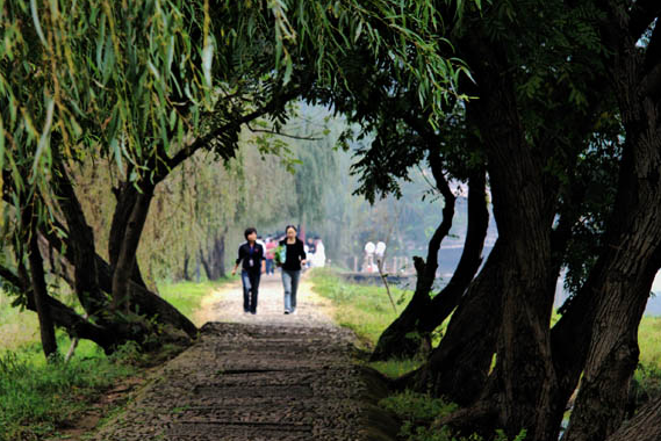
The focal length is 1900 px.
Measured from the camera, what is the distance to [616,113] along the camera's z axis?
1900 cm

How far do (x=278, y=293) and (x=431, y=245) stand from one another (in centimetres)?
3024

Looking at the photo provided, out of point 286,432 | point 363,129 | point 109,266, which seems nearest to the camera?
point 286,432

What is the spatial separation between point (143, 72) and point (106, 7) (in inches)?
14.3

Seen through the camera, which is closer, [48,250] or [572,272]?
[572,272]

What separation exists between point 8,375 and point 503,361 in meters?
9.14

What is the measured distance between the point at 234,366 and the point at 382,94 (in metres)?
6.31

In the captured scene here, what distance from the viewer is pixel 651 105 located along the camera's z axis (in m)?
13.2

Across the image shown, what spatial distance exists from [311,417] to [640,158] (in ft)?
19.1

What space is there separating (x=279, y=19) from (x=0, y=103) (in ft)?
3.71

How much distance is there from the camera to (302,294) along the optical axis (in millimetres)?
59524

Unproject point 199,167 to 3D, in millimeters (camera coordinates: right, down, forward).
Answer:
(-2236, -901, 32259)

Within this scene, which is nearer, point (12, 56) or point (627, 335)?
point (12, 56)

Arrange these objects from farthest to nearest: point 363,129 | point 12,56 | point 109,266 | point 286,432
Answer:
point 109,266 > point 363,129 > point 286,432 > point 12,56

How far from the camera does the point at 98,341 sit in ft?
88.8

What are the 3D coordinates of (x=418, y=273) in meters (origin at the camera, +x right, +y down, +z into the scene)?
(1.27, 0.76, 27.33)

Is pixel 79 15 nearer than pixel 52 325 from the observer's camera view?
Yes

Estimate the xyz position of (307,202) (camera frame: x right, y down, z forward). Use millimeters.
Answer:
(-810, -627, 66086)

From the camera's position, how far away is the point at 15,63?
6.86m

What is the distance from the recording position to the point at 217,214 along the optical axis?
40347mm

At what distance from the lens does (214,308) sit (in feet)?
154

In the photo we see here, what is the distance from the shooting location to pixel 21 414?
19.0 m

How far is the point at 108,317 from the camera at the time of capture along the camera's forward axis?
27.4 m
